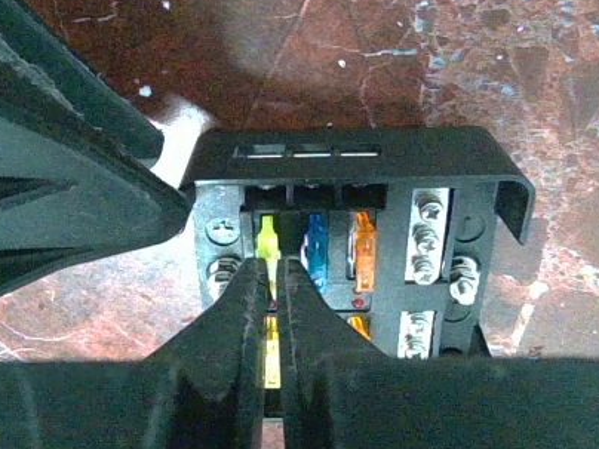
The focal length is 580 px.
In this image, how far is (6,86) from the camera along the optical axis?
0.287 feet

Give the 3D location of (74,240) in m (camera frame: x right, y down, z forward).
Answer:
(-0.048, 0.003, 0.123)

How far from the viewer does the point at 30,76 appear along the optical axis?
0.10m

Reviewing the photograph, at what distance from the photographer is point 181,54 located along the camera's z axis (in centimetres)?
15.3

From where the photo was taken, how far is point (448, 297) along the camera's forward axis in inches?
6.63

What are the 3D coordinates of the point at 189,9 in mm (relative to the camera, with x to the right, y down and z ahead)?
(-29, -55, 146)

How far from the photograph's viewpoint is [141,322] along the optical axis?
0.20 meters

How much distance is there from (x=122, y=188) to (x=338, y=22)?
0.07m

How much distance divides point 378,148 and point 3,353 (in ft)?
0.51

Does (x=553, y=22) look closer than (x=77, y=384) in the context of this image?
No

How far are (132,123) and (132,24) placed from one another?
0.03 m

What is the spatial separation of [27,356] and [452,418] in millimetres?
211

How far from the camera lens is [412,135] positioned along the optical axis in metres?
0.16

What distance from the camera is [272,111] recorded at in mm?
162

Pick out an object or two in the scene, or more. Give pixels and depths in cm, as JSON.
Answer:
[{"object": "yellow fuse", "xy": [267, 237], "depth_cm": 14.9}]

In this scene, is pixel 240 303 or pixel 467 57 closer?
pixel 240 303

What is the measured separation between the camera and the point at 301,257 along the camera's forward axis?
15.5cm

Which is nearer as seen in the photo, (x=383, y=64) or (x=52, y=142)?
(x=52, y=142)
